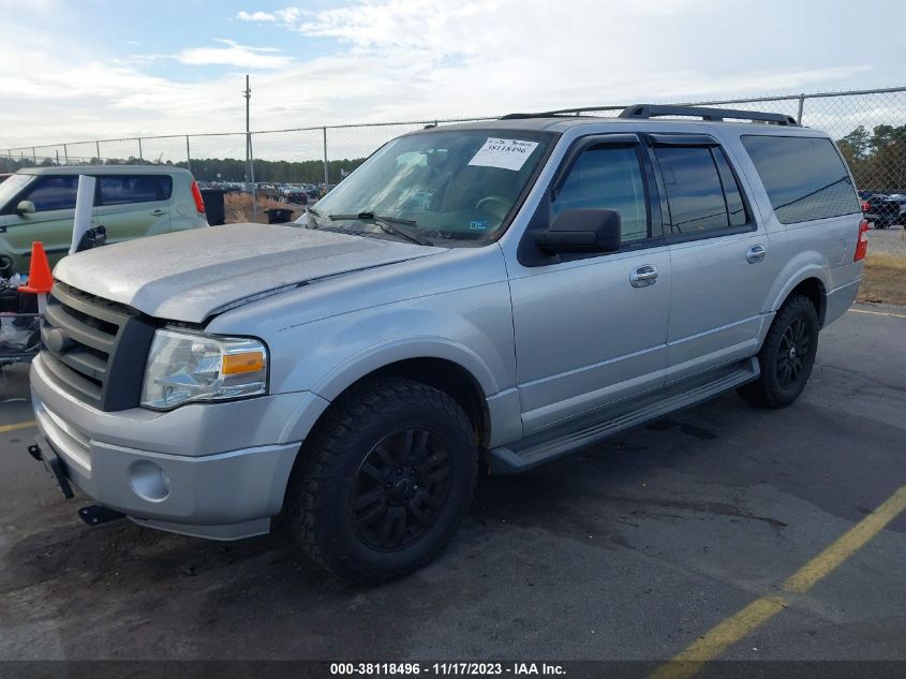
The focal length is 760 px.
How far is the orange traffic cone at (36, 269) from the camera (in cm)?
534.8
